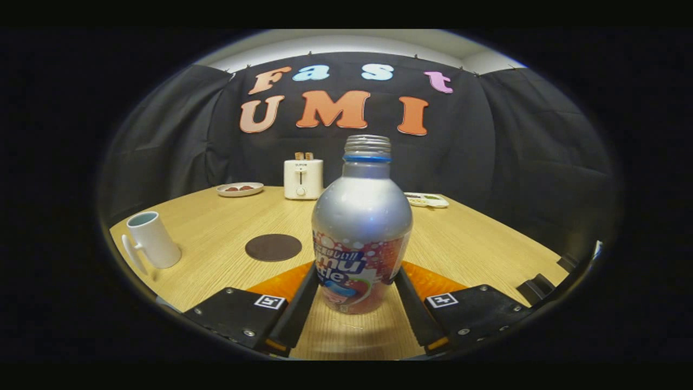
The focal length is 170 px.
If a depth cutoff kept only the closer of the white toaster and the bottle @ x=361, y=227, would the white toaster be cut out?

yes

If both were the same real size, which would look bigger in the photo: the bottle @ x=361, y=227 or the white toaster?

the bottle

